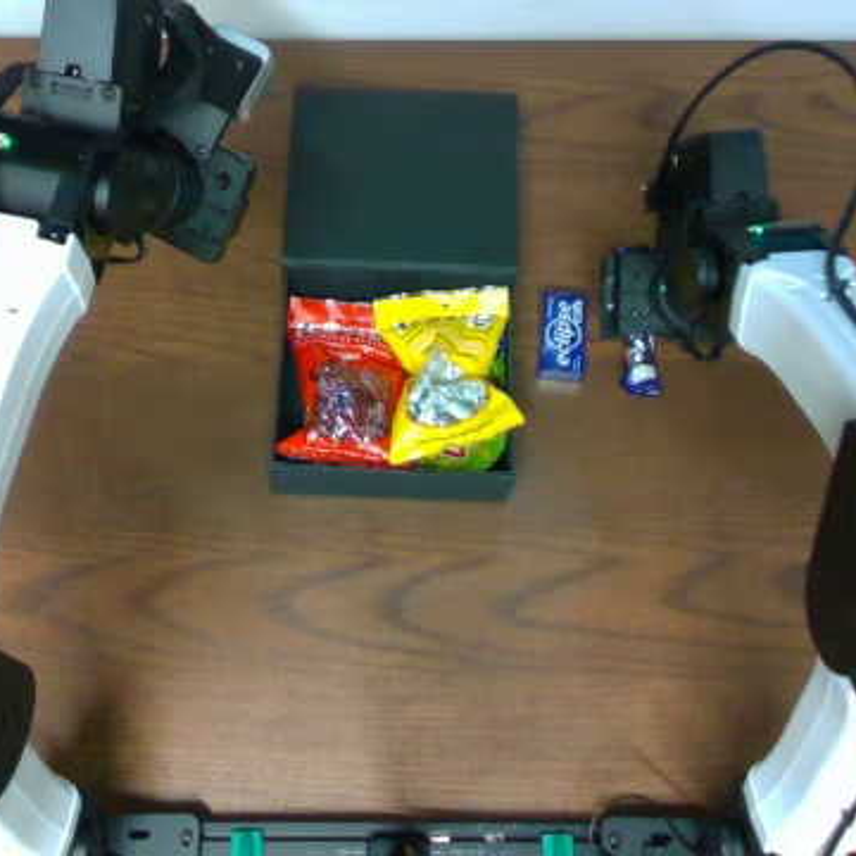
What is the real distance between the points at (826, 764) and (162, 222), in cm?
47.9
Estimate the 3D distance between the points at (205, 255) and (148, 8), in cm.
15.7
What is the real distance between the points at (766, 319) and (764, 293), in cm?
1.5
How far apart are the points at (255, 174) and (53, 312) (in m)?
0.211
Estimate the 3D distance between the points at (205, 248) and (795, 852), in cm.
51.0
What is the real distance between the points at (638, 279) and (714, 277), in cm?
17.3
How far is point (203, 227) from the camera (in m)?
0.661
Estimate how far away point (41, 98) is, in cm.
53.7
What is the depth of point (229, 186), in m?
0.651
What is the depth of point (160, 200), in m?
0.608
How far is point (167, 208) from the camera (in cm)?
62.2
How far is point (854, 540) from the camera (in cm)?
49.2
